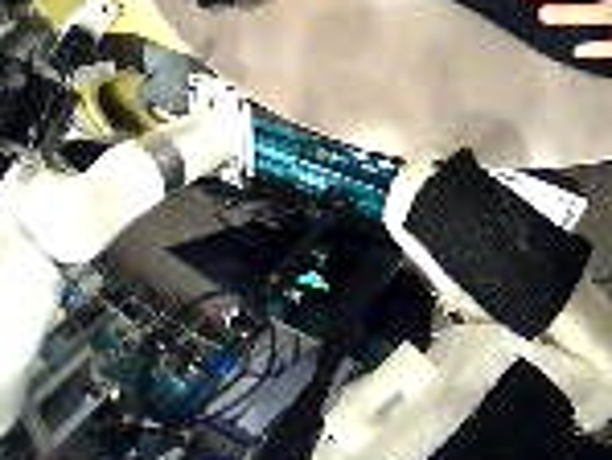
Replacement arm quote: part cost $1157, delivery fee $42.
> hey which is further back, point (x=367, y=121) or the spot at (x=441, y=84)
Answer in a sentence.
Comparing the spot at (x=441, y=84) and point (x=367, y=121), the more distant object is point (x=367, y=121).
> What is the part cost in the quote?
The part cost is $1157.
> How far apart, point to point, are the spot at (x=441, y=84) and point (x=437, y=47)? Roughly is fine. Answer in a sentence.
distance from the spot at (x=441, y=84) to point (x=437, y=47) is roughly 33 mm
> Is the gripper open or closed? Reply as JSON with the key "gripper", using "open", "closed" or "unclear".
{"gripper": "unclear"}
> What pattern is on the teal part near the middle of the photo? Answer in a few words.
Light and dark streaks along it
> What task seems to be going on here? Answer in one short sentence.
It's hard to tell for sure, but some white and black robotic parts seem to be working around a dark, cluttered area with wires.
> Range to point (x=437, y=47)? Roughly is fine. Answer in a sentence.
Looking through the camera, point (x=437, y=47) is about 223 mm away.
